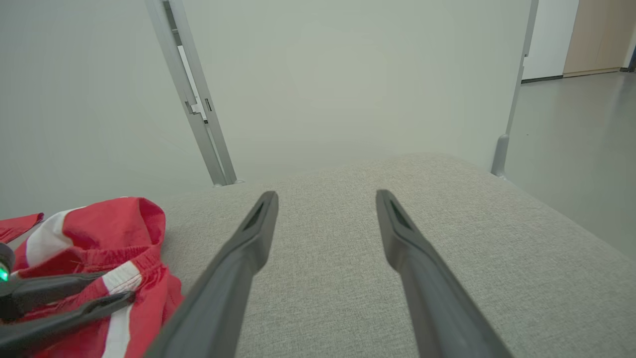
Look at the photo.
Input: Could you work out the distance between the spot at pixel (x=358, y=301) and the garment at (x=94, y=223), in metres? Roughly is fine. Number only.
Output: 0.28
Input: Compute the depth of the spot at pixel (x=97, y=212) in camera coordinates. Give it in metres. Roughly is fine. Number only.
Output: 0.26
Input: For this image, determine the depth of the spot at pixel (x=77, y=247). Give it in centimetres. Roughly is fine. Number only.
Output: 24
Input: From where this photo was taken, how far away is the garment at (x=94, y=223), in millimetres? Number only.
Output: 246
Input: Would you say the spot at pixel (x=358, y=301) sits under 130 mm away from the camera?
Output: nope
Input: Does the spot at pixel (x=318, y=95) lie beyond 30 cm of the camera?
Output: yep
